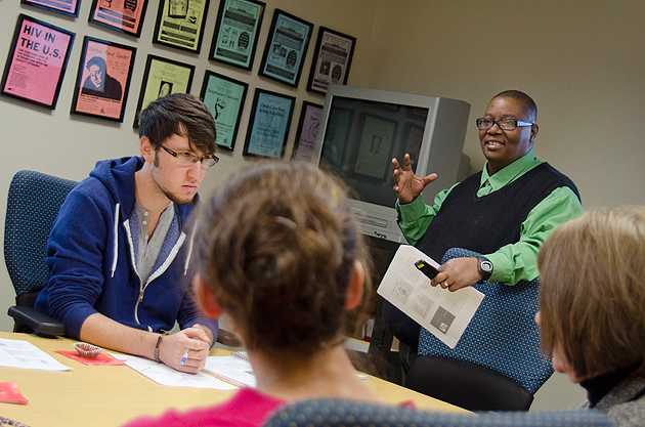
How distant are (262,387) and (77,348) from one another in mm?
971

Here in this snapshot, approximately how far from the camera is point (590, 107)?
10.4ft

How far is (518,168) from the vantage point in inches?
97.0

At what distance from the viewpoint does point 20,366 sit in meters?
1.19

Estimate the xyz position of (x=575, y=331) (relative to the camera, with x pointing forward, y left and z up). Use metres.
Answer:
(0.87, -0.36, -0.17)

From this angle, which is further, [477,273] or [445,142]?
[445,142]

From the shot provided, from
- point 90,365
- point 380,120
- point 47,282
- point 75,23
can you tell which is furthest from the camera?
point 380,120

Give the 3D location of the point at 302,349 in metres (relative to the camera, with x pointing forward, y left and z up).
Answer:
(0.54, 0.02, -0.12)

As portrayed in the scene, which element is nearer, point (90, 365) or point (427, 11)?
point (90, 365)

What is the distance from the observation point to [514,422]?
395 millimetres

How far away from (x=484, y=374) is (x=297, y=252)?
151cm

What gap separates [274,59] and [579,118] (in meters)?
1.79

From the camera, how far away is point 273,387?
535 mm

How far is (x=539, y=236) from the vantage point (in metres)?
2.09

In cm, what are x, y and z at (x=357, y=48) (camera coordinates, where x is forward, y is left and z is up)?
(424, -24, 113)

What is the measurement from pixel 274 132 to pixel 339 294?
3378 mm

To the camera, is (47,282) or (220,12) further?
(220,12)

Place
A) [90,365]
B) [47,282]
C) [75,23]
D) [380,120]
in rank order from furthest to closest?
[380,120] → [75,23] → [47,282] → [90,365]

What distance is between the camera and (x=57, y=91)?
9.59ft

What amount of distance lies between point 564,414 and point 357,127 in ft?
10.4

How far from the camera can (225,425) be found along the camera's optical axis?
19.8 inches

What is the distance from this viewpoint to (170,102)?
1839mm

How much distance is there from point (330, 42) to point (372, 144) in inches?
36.9
